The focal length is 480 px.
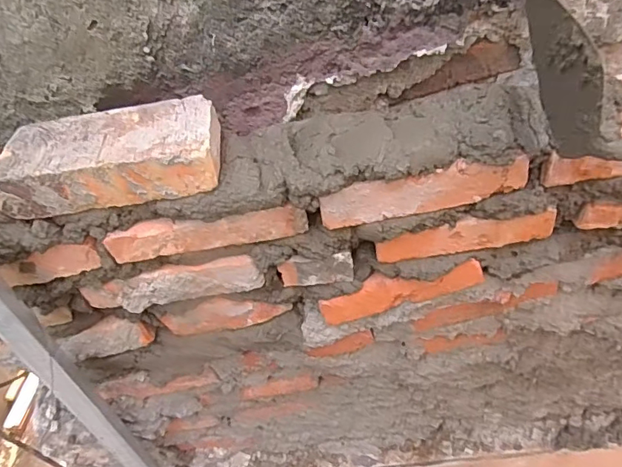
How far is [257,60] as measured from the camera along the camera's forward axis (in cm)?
43.7

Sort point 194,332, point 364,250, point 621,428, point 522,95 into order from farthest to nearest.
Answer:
point 621,428 > point 194,332 > point 364,250 > point 522,95

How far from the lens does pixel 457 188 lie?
411mm

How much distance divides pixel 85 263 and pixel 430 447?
1.955 feet

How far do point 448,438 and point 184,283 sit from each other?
524mm

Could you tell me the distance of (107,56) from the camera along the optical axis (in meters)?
0.441

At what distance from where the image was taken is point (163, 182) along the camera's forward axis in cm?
38.5

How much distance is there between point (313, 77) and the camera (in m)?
0.450

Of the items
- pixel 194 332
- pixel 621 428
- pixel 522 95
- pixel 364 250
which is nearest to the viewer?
pixel 522 95

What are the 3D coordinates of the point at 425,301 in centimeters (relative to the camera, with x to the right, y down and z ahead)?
(11.7, 6.9, 50.6)

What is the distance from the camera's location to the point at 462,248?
0.459 metres

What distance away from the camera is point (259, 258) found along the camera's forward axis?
45.2 centimetres

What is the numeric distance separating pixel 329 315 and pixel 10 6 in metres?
0.419

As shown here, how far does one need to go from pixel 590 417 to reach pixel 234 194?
26.87 inches

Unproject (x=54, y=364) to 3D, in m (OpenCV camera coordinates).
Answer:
(-0.249, 0.126, 0.463)

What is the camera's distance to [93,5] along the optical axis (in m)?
0.411

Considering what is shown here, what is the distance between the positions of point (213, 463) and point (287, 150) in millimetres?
561

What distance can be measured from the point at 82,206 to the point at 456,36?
0.356m

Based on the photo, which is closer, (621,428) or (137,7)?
(137,7)

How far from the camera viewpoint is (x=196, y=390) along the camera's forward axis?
0.614 m

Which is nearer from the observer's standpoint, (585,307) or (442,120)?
(442,120)

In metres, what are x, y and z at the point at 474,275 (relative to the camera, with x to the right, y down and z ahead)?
(0.161, 0.040, 0.483)

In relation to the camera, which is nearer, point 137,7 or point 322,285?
point 137,7
